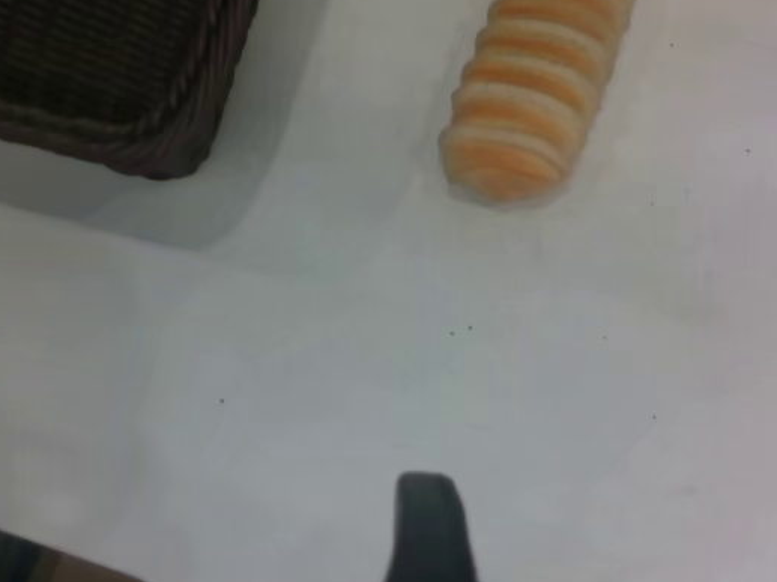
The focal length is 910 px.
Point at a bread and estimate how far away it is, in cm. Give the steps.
Location: (543, 69)
Edges: (477, 39), (605, 90)
Span in the image = √((605 − 477)² + (90 − 39)²) = 138 px
Real span ≈ 6.3 cm
Depth = focal length × real span ÷ span in the image = 910 × 6.3 ÷ 138 = 41.5 cm
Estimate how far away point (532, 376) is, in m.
0.412
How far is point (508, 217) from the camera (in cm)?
43.6
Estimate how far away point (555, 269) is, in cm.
42.6
